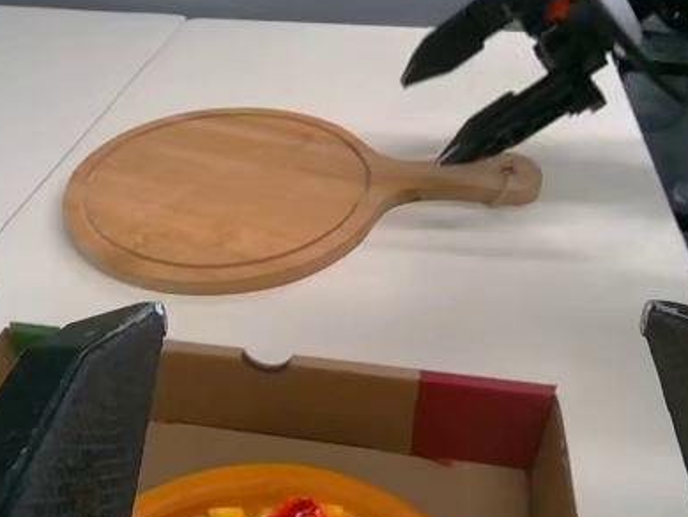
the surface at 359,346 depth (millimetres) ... 332
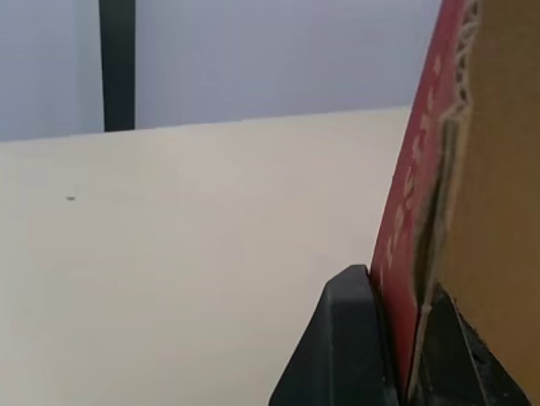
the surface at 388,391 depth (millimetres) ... 60
